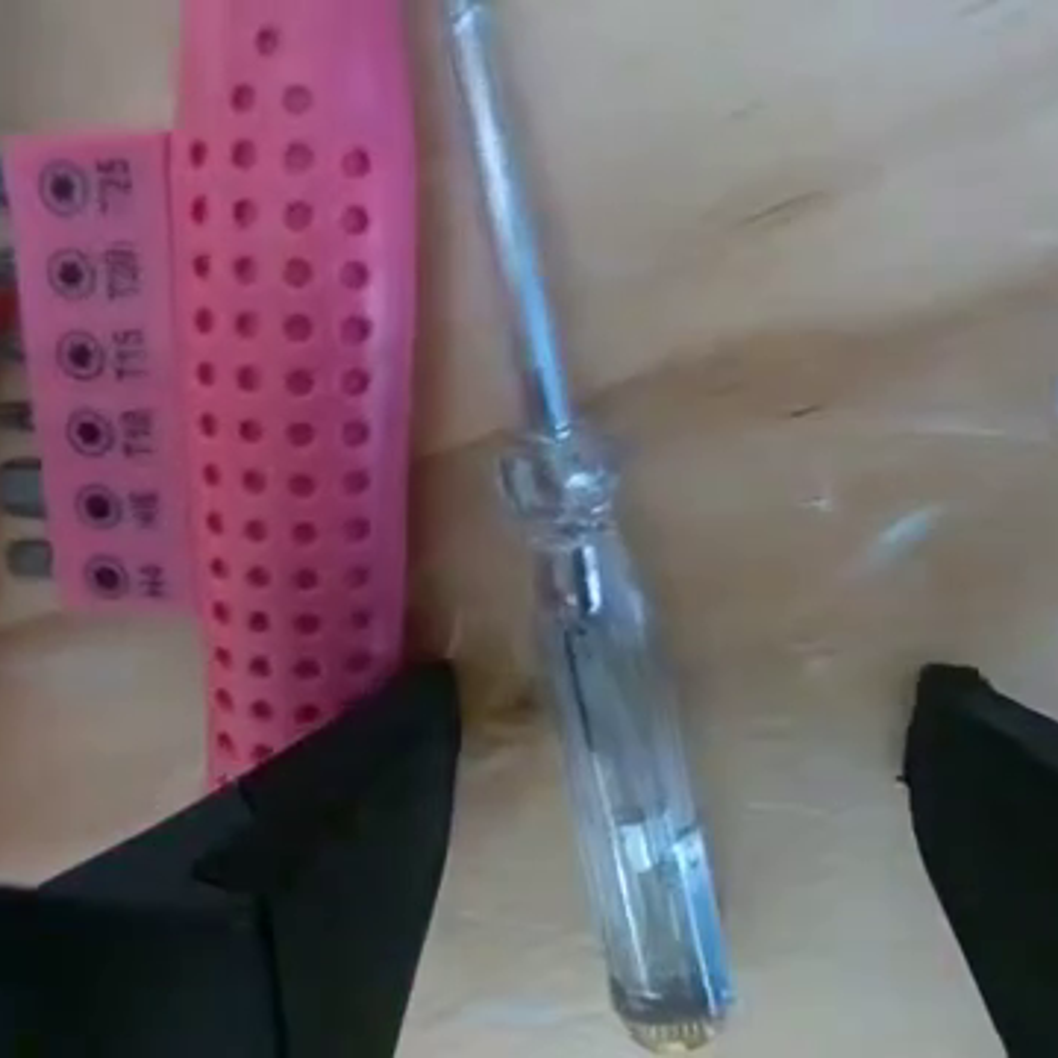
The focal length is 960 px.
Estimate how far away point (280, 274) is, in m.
0.087
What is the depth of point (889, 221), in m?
0.091
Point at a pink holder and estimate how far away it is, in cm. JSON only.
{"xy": [213, 236], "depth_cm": 8.8}
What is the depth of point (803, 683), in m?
0.105
